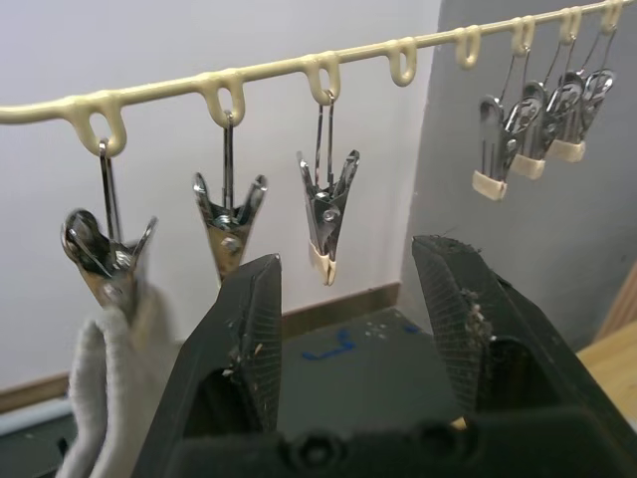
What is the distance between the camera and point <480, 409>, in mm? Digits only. 69
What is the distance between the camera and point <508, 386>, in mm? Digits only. 68
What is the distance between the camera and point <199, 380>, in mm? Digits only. 64
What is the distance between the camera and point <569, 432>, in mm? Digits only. 52
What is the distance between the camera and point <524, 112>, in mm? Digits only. 241
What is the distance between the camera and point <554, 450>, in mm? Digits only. 50
